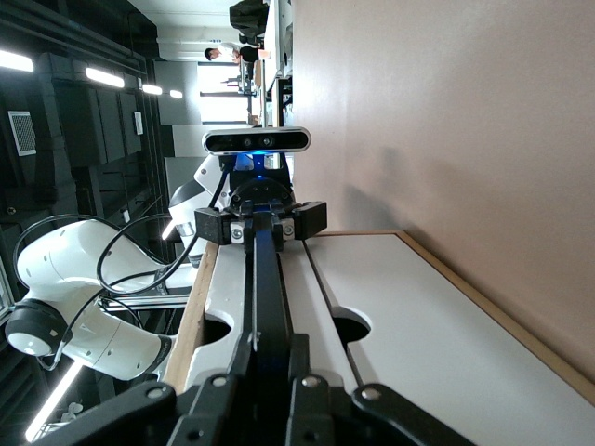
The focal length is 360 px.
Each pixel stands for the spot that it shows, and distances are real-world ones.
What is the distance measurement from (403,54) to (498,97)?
0.177 m

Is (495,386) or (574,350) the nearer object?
(495,386)

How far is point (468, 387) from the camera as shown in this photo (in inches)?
6.16

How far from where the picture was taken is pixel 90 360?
1.952 feet

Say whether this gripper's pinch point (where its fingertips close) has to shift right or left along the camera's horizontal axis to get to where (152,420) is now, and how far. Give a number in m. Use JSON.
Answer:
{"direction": "left", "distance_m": 0.031}

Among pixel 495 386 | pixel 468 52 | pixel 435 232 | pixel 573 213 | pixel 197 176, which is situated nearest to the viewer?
pixel 495 386

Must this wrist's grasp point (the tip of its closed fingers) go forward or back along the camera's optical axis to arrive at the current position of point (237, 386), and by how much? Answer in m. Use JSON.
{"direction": "back", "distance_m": 0.047}

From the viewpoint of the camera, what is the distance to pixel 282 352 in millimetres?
139

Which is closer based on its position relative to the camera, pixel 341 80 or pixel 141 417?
pixel 141 417

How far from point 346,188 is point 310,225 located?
0.340 m

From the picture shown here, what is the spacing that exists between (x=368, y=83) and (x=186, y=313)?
1.371 feet

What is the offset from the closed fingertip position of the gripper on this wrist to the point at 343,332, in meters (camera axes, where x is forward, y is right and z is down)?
(0.066, 0.039, 0.009)

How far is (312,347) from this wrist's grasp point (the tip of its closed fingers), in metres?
0.026

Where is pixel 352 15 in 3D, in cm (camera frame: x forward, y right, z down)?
(56.3, 8.3, -33.1)

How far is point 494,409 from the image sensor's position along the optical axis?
14.5 centimetres

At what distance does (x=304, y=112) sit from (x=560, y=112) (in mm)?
921

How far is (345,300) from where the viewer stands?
0.239 meters

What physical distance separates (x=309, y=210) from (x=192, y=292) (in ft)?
0.404

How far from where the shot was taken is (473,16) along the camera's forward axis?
267 mm

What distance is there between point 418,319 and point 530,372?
62 millimetres

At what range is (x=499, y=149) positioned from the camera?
24.8cm

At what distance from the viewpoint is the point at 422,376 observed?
0.539 feet

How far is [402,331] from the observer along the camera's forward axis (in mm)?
207

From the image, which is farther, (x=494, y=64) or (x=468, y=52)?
(x=468, y=52)

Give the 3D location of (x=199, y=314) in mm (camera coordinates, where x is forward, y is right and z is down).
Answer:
(223, -62, 56)

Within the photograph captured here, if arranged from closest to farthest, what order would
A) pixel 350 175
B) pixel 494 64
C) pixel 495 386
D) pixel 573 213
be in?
1. pixel 495 386
2. pixel 573 213
3. pixel 494 64
4. pixel 350 175

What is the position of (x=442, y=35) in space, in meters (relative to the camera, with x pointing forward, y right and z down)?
(0.311, 0.125, -0.165)
